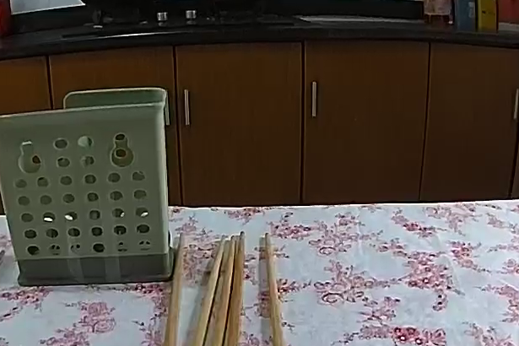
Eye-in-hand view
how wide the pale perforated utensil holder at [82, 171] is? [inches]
Looks like 5.1 in.
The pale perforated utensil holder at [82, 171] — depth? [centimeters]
Approximately 37.1 cm.
